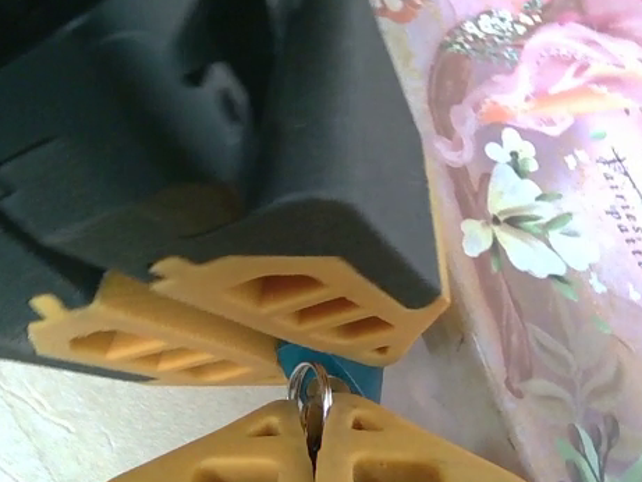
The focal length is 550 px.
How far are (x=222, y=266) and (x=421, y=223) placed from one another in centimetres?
2.4

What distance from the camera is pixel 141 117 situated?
1.52 inches

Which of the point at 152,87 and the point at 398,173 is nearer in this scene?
the point at 152,87

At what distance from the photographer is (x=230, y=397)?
0.174 metres

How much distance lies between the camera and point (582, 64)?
0.479 feet

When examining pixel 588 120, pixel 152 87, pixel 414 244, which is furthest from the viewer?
pixel 588 120

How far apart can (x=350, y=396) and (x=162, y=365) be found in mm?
31

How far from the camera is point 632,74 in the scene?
0.148 m

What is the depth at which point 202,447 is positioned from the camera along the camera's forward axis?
75 mm

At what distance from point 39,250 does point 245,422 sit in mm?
43

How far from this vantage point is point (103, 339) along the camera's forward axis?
75 millimetres

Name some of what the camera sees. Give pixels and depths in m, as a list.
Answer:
- key [314,415]: 0.084 m

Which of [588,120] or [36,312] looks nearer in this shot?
[36,312]

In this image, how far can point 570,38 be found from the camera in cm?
14.9

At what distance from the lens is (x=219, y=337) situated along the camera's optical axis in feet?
0.254

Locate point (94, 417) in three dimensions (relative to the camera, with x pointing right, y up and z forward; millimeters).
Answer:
(-68, -53, 164)

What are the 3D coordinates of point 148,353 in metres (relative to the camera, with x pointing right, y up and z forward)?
(-0.025, -0.016, 0.078)
